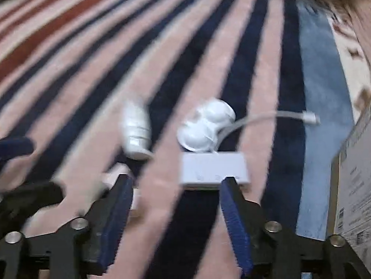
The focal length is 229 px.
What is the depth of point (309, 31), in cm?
32.0
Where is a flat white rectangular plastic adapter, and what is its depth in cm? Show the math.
Pixel: (213, 170)
Opposite edges: (180, 169), (246, 169)
Apparent size = 246 - 180 = 66 px
Actual size ≈ 5.1 cm
Distance from the camera = focal length × actual size / apparent size = 229 × 5.1 / 66 = 17.7 cm
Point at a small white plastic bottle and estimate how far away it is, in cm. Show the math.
Pixel: (137, 130)
Opposite edges: (134, 102), (137, 160)
Apparent size = √((137 - 134)² + (160 - 102)²) = 58 px
Actual size ≈ 5.2 cm
Distance from the camera = focal length × actual size / apparent size = 229 × 5.2 / 58 = 20.5 cm
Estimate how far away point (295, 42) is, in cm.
29.4
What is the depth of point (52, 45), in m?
0.32
